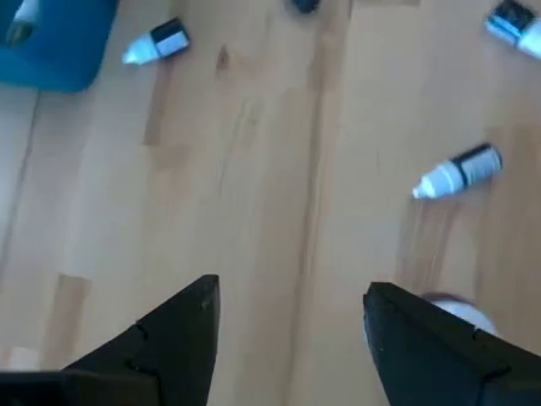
Prompt: Is the tiny bottle at (474, 164) right of the gripper or left of it?
Response: right

Prompt: What is the depth gap between the gripper fingertips and the tiny bottle at (474, 164), along the approach direction only in cm? A rough figure will do. Write numbers in words.
Response: twelve centimetres

